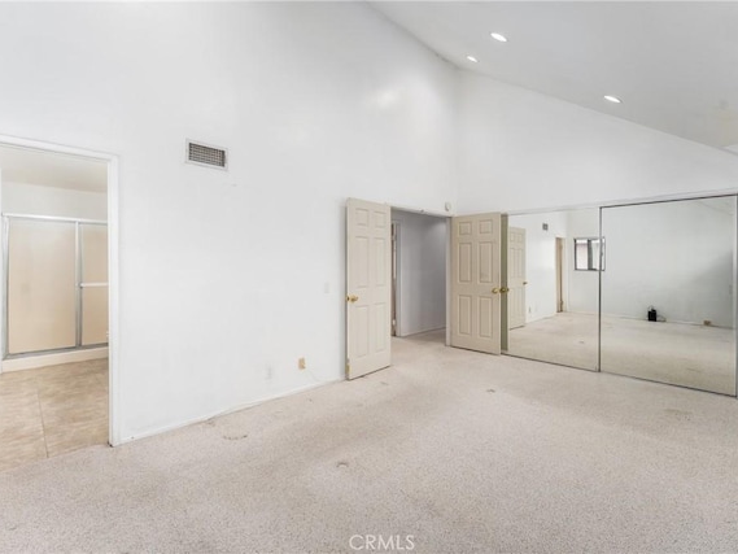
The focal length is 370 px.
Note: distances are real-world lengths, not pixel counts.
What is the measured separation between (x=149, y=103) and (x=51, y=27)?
64cm

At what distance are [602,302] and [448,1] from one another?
3.84 meters

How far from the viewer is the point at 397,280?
6.92 m

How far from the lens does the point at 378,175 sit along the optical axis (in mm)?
4657

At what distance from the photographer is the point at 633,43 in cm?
226

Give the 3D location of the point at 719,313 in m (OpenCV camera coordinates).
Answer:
(3.73, 0.39, 3.98)

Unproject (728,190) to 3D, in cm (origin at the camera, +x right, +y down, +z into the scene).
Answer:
(364, -88, 379)

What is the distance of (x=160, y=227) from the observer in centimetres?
286

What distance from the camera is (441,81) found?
18.4ft

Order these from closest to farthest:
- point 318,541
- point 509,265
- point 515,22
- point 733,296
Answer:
point 318,541
point 515,22
point 733,296
point 509,265

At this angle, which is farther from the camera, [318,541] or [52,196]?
[52,196]

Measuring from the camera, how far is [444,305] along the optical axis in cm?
793

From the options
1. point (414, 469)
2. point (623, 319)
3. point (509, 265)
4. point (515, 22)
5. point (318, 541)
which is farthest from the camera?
point (509, 265)

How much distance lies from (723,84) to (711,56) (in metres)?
0.43

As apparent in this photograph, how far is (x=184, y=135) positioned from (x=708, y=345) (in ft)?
18.8

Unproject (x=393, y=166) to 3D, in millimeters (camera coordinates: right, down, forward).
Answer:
(323, -1457, 4890)

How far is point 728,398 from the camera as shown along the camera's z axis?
3.74 metres

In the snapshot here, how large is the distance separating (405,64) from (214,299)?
4.00 meters

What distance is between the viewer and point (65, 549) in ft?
5.63

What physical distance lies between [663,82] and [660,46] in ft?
1.81

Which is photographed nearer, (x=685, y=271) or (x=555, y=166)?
(x=685, y=271)

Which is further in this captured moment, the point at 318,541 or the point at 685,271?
the point at 685,271

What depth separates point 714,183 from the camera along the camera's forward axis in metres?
3.86
